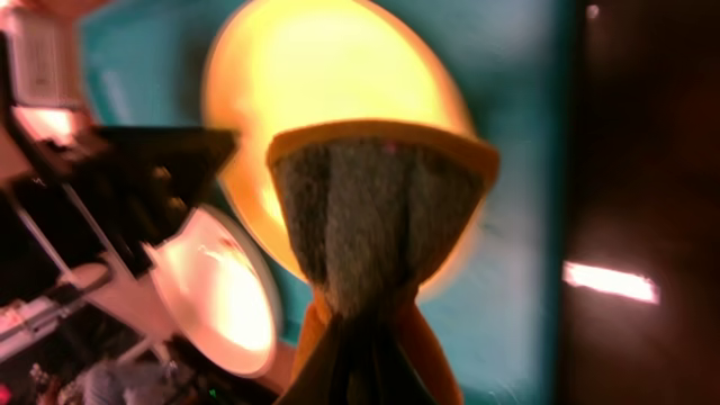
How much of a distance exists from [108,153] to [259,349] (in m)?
0.26

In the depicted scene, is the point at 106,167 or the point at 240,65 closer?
the point at 106,167

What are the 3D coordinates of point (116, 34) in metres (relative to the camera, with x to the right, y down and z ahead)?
(-0.208, -0.144, 0.313)

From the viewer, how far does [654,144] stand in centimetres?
13.7

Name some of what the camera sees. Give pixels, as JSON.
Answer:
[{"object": "sponge", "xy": [378, 214]}]

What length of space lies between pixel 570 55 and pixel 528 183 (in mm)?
57

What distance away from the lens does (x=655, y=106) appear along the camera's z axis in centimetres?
13.3

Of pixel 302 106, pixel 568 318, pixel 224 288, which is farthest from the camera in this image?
pixel 224 288

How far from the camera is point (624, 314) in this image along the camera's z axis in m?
0.17

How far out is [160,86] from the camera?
306mm

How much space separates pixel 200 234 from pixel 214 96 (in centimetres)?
14.8

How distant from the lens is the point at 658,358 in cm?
16.8

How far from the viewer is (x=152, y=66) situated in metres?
0.30

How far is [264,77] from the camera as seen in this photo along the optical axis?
0.23m

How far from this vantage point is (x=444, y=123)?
178 millimetres

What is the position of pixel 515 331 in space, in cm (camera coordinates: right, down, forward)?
(9.0, 7.4, 20.6)

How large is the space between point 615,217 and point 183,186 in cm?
22.8

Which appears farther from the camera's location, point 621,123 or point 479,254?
point 479,254
